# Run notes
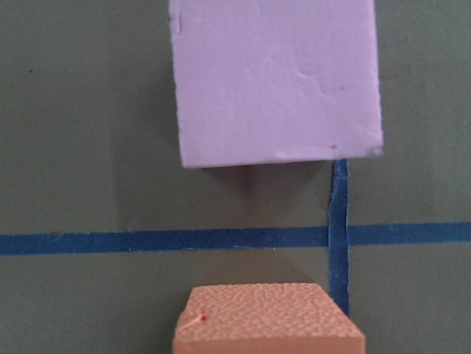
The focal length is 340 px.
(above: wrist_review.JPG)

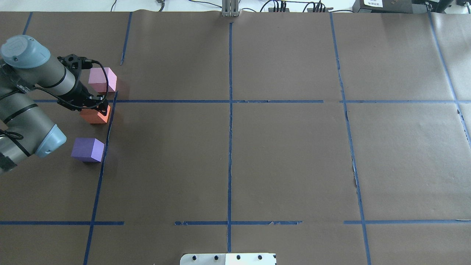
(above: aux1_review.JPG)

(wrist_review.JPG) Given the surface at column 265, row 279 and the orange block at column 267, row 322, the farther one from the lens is the surface at column 265, row 279.
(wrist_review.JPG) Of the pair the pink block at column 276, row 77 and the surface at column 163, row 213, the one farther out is the surface at column 163, row 213.
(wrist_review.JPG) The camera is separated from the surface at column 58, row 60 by 15.9 cm.
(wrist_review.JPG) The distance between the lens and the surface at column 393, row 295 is 16.6 cm.
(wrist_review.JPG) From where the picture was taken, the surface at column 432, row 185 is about 16.5 cm away.
